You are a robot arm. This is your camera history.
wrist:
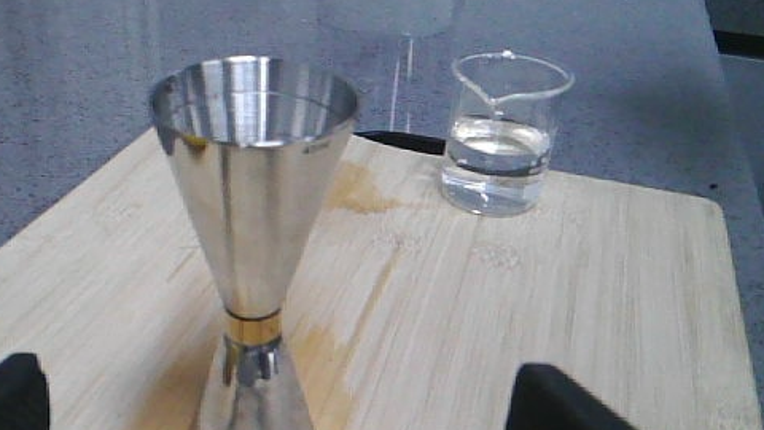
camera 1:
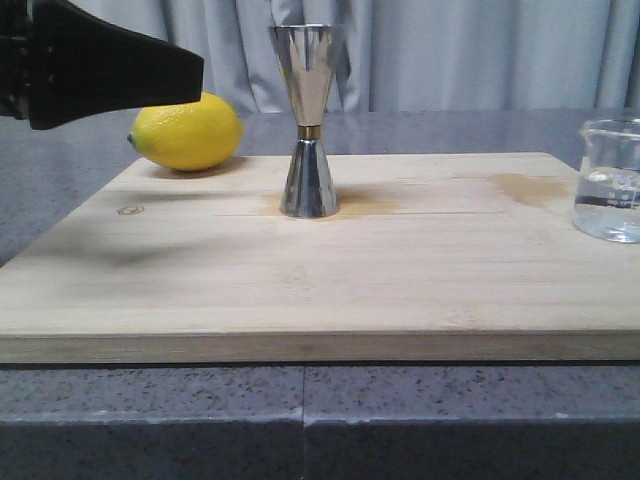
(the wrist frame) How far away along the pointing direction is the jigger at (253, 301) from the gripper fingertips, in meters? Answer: The fingertips would draw level with the jigger at (253, 301) after a forward move of 0.070 m.
